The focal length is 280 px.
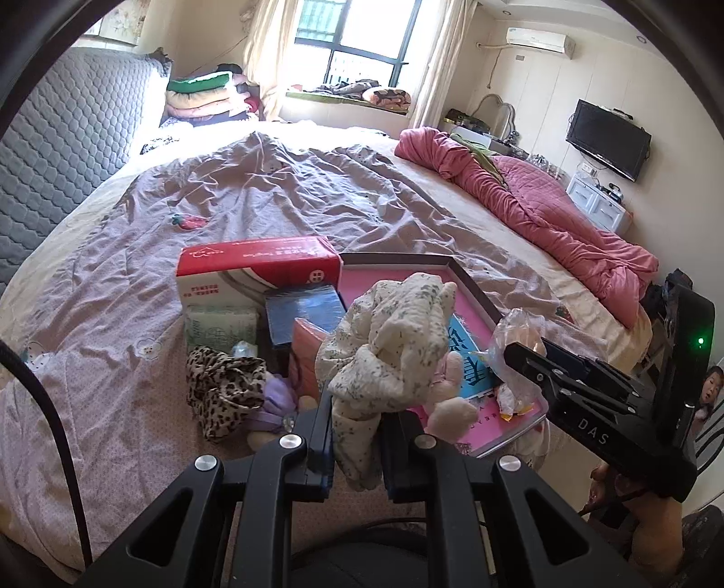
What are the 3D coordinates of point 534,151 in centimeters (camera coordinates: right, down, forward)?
(177.9, -168.4, 204.0)

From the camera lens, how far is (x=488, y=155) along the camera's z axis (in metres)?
1.132

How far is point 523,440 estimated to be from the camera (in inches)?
10.68

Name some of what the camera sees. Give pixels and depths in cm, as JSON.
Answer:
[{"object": "floral cloth", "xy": [389, 335], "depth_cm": 7.6}]

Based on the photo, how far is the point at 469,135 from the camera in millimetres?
2393

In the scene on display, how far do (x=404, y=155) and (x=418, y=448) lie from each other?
1346mm

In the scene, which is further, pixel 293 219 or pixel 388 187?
pixel 388 187

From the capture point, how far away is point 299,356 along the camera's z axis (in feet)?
0.729

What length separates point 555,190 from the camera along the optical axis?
886mm

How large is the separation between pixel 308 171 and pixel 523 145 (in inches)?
107.17

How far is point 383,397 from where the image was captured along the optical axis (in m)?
0.078

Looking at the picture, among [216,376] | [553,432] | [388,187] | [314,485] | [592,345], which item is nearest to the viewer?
[314,485]

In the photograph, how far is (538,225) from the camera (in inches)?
28.91

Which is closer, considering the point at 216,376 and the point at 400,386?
the point at 400,386

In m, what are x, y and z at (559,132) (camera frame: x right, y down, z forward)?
(1.914, -1.764, 1.694)

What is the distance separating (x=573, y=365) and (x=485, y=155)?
1.260m

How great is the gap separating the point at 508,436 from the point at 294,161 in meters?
0.854

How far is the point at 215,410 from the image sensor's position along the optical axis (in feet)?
0.540
